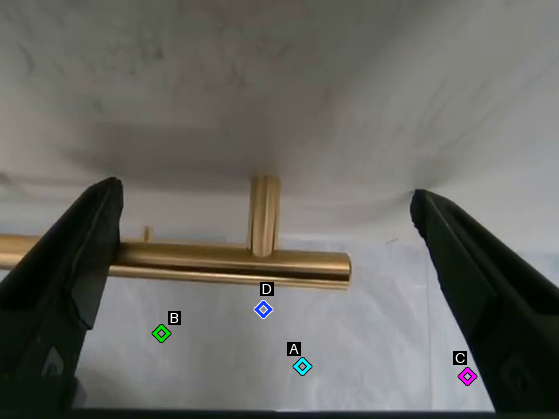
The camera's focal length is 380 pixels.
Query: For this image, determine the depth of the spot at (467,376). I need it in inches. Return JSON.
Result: {"value_in": 19.2}
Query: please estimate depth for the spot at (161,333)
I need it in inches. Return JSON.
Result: {"value_in": 18.5}
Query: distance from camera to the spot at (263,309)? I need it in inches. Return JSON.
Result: {"value_in": 19.0}
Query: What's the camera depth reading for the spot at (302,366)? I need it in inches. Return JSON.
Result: {"value_in": 18.6}
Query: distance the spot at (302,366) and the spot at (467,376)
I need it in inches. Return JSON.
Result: {"value_in": 7.9}
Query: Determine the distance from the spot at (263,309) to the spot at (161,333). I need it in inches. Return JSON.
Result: {"value_in": 5.2}
